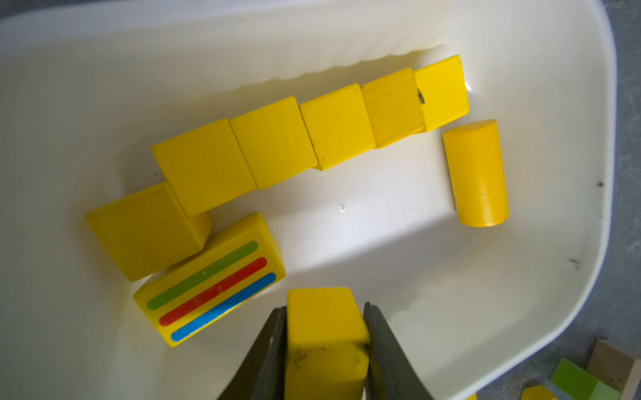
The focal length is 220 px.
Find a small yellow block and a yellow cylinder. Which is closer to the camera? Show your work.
Small yellow block: at (270, 131), depth ≈ 9.7 cm
Yellow cylinder: at (472, 143), depth ≈ 13.6 cm
Compare the depths: 9.7 < 13.6
Answer: small yellow block
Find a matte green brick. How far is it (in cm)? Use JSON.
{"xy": [571, 378], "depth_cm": 23.4}
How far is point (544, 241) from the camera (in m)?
0.137
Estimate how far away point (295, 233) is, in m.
0.137
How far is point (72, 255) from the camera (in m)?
0.080
